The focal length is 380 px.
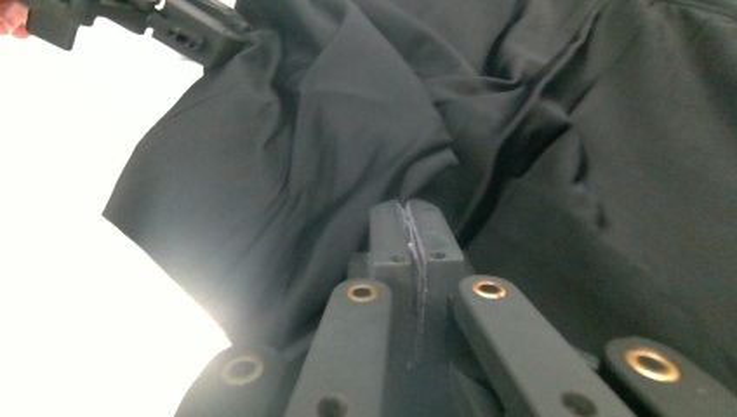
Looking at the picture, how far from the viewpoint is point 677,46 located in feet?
0.535

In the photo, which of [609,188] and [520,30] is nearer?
[609,188]

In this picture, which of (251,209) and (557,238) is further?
(251,209)

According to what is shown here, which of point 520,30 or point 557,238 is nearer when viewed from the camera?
point 557,238

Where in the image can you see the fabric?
(418, 105)

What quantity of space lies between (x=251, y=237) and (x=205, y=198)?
0.102ft

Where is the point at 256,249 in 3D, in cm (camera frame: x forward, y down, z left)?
(14.6, 1.6, 4.3)

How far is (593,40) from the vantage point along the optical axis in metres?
0.168

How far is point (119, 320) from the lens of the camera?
0.141m

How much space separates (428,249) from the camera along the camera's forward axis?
0.084 metres

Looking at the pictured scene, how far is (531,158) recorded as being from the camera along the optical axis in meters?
0.134

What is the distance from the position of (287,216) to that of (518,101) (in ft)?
0.328

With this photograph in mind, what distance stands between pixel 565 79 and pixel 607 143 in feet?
0.105

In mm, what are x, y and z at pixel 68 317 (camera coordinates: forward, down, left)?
(144, 42, 115)

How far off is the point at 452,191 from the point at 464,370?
80mm

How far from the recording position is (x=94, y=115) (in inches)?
8.01

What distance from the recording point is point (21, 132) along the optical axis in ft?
0.669

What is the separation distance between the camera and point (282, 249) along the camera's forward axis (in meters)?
0.146
